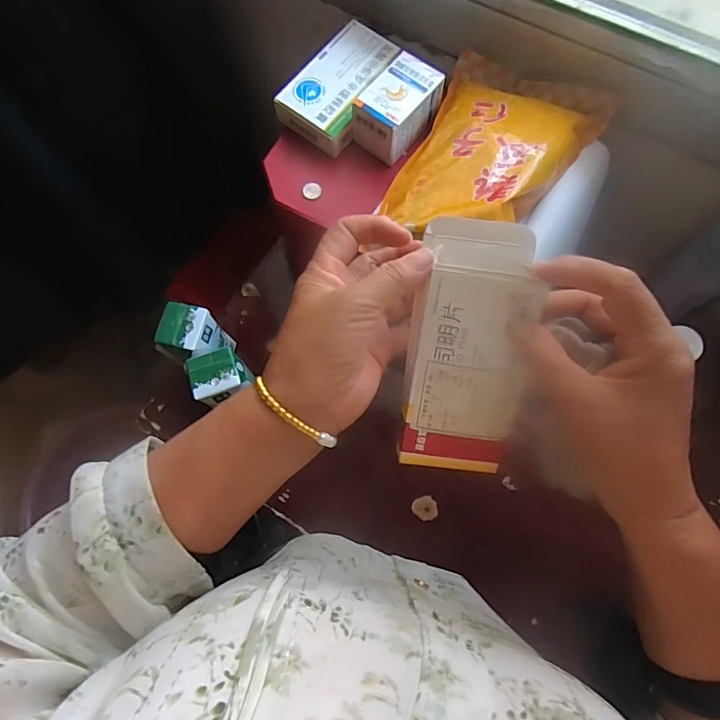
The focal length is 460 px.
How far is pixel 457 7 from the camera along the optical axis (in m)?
0.43

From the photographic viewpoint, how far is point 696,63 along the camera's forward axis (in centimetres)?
37.1

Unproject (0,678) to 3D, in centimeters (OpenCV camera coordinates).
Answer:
(-15.2, 13.4, 19.5)

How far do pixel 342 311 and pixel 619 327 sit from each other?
139mm

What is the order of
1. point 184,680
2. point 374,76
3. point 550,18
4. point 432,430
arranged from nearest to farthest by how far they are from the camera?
point 184,680 < point 432,430 < point 550,18 < point 374,76

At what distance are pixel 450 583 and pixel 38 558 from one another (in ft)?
1.02

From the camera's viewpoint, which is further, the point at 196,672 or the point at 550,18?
the point at 550,18

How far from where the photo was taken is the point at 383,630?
0.754 feet

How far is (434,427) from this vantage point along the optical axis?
0.30m

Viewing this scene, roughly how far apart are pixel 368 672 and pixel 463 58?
0.53m

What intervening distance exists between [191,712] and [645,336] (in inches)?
9.95

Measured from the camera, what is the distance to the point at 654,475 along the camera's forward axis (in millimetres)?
223

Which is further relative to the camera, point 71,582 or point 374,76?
point 374,76

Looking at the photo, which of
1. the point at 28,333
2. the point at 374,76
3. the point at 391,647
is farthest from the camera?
the point at 28,333

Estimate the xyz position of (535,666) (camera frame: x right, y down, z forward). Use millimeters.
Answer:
(90, 158, 239)

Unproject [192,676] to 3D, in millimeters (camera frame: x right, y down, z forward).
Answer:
(-69, 130, 190)

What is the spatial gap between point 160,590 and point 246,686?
101mm

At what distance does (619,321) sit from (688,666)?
0.18 meters

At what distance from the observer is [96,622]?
0.24 metres

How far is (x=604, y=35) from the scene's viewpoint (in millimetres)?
390

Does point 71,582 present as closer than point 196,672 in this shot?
No

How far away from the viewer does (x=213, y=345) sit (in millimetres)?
478

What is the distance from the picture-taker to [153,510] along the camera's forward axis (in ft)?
0.79
